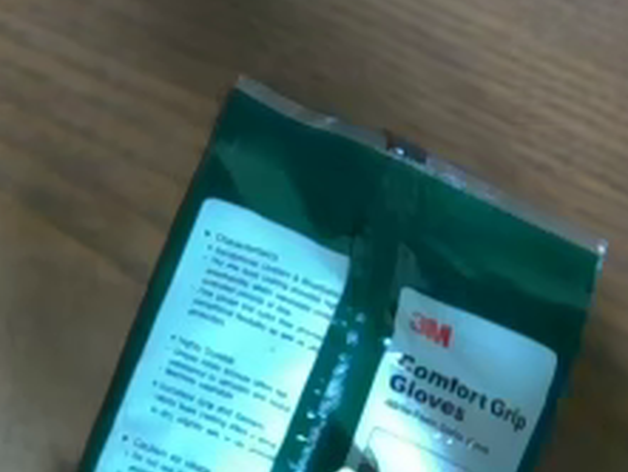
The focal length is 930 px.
Looking through the camera, the point at (220, 265) is about 0.287 meters away.
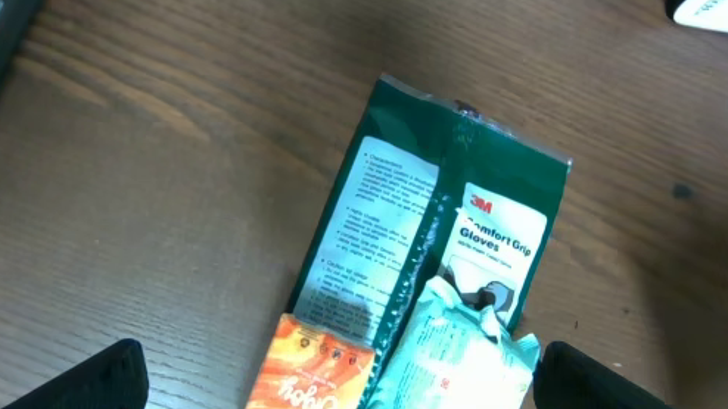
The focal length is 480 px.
Looking through the camera, the point at (326, 228) is about 0.278 meters away.
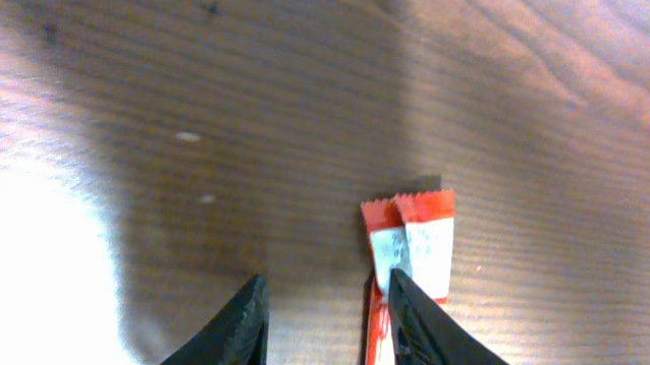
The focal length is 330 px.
Looking through the camera, the point at (64, 198) is about 0.080 meters away.
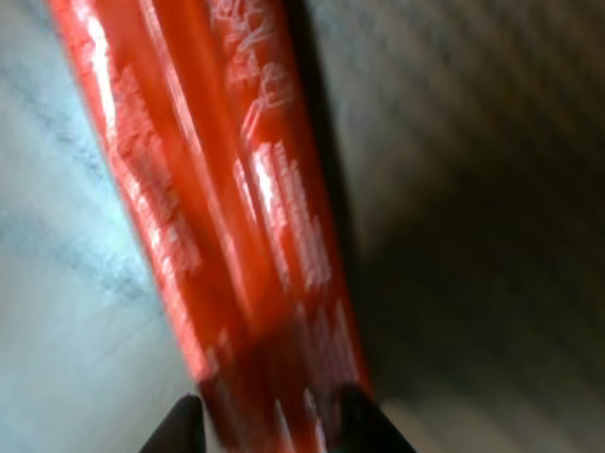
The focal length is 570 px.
Looking through the camera, the point at (28, 425) is about 0.124 meters away.
